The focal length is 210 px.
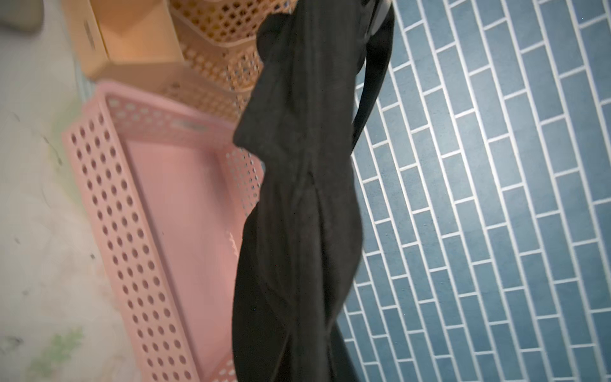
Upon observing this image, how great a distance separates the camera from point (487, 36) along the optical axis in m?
0.398

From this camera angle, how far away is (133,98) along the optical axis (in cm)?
22.3

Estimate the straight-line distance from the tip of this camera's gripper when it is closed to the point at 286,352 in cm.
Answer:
2.9

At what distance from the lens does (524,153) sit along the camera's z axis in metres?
0.406

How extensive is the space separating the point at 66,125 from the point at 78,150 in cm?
2.9

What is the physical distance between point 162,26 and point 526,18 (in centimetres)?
60.9

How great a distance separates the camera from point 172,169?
13.17 inches

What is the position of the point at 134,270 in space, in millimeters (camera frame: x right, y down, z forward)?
(-183, 71, 225)

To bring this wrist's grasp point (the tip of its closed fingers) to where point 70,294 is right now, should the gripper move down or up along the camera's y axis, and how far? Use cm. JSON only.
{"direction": "down", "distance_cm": 3.2}

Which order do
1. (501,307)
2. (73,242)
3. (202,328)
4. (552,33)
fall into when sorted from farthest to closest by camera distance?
(501,307)
(552,33)
(202,328)
(73,242)

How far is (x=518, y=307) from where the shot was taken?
437mm

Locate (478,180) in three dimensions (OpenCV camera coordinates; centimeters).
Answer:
(34.2, -3.3, 43.2)

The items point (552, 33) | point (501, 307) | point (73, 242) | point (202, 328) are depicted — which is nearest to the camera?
point (73, 242)

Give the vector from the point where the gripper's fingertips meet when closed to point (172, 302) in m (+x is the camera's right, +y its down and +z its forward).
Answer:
(-0.139, 0.049, 0.123)

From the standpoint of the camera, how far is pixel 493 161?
42.1cm

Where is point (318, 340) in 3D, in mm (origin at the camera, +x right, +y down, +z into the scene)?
(3, 38, 62)

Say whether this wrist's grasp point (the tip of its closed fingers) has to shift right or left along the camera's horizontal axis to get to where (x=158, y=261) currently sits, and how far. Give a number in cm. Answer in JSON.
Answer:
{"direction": "left", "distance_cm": 15.4}

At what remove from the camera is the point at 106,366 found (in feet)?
0.673

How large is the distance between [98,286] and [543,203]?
69.0 cm

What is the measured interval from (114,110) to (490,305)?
696 millimetres

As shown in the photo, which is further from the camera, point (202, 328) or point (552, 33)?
point (552, 33)

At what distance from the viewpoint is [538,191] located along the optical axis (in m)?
0.407

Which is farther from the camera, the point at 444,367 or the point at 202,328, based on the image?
the point at 444,367

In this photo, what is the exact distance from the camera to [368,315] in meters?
0.524

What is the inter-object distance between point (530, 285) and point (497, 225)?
0.128 m

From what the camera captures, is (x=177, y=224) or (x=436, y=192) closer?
(x=177, y=224)

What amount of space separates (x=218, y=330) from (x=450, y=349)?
0.495 m
